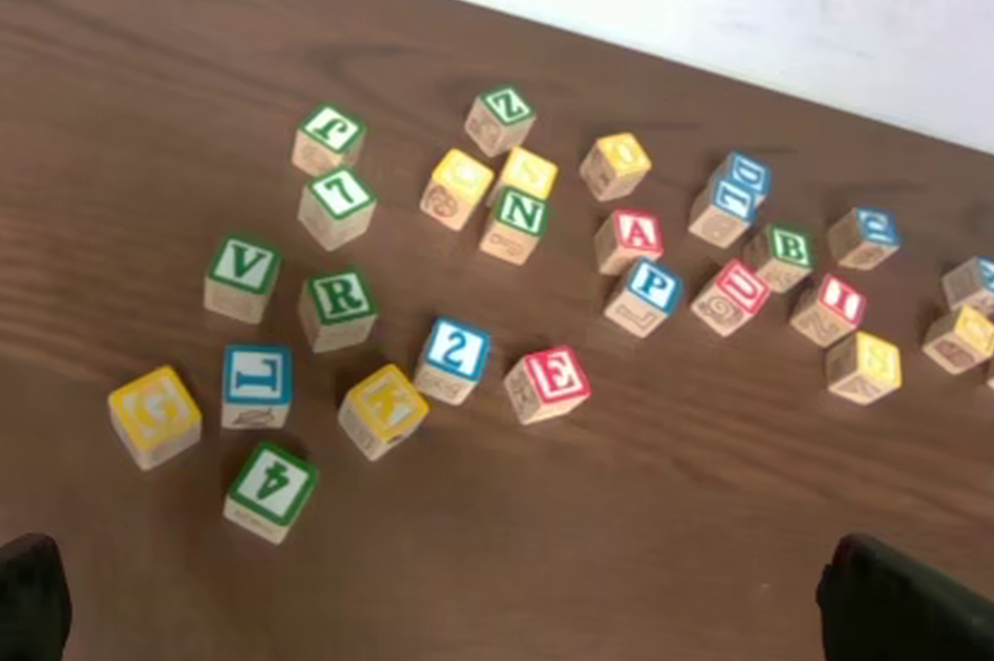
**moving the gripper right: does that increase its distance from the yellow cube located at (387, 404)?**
yep

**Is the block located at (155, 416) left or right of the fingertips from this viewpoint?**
left

